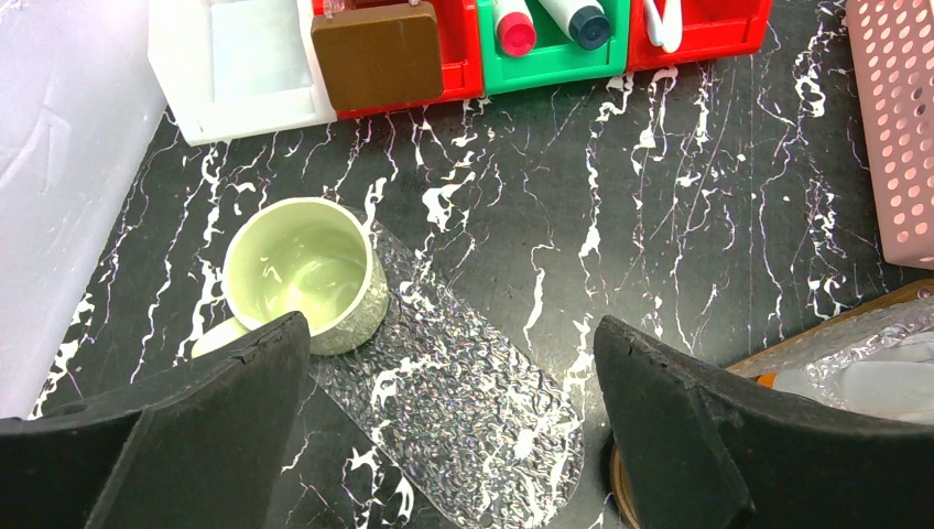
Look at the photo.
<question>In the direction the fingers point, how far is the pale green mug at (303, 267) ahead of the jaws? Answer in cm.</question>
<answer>roughly 14.1 cm</answer>
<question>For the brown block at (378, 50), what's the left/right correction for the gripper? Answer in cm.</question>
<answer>left by 4.8 cm</answer>
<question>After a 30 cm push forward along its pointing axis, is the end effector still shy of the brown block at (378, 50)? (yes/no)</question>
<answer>no</answer>
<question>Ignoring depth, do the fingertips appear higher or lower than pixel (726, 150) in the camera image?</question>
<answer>lower</answer>
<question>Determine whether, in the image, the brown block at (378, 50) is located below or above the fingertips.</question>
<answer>above</answer>
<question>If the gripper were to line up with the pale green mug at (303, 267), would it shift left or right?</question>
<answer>left</answer>
